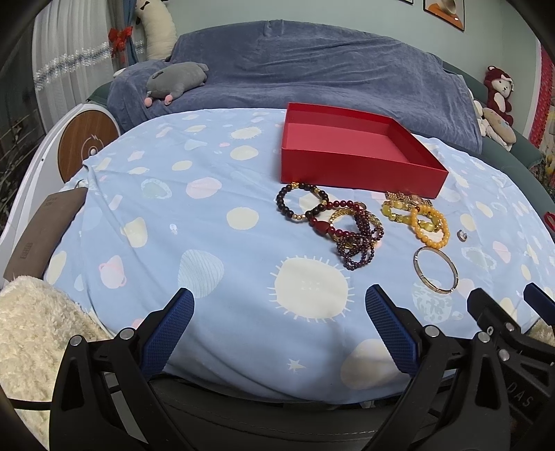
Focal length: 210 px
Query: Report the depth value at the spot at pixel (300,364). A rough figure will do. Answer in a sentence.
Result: The z-distance from the camera to the spot at pixel (300,364) is 123 mm.
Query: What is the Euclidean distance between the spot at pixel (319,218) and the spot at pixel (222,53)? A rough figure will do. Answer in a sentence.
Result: The segment joining the spot at pixel (319,218) and the spot at pixel (222,53) has a length of 1531 mm.
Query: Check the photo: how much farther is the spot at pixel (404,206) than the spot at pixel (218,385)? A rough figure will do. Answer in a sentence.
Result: Behind the spot at pixel (218,385), at a greater camera distance, sits the spot at pixel (404,206), by 116 mm.
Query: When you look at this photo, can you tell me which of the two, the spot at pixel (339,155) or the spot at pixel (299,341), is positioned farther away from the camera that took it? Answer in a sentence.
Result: As for the spot at pixel (339,155) and the spot at pixel (299,341), the farther away is the spot at pixel (339,155).
